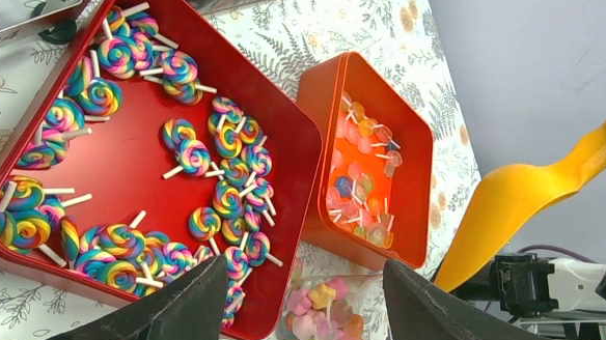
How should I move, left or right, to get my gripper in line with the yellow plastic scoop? Right
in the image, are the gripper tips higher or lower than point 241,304 Higher
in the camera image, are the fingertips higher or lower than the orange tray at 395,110 Lower
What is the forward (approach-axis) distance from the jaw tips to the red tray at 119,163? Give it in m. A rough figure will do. Roughly 0.12 m
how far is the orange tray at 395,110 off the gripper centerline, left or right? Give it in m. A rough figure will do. 0.10 m right
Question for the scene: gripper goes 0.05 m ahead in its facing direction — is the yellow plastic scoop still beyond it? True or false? True
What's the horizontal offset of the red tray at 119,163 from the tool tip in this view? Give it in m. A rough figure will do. 0.13 m left
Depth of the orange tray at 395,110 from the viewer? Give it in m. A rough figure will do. Roughly 0.48 m
